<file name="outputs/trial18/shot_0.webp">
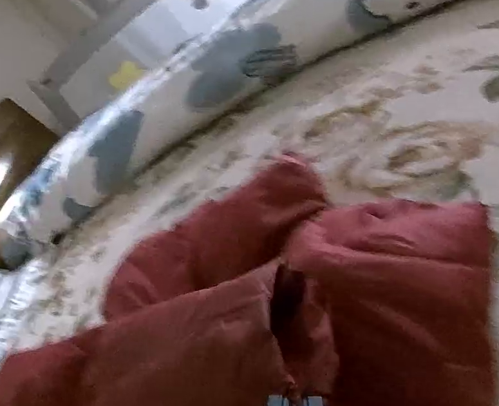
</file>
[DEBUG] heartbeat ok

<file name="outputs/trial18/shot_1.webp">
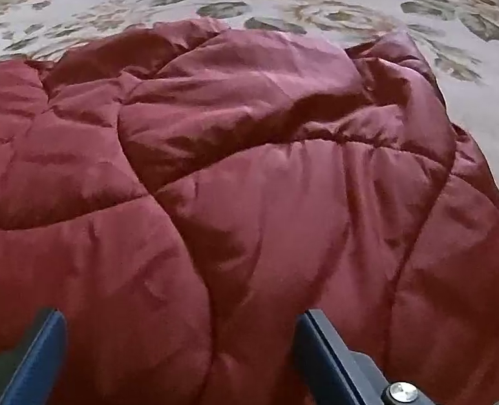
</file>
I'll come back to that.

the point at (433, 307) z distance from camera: 13.1 centimeters
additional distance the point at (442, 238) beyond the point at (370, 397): 7.0 centimeters
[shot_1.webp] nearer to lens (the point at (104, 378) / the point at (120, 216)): the point at (104, 378)
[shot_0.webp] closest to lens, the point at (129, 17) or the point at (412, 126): the point at (412, 126)
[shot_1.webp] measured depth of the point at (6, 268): 14.1 centimeters
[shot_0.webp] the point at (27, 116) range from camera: 160.3 centimeters
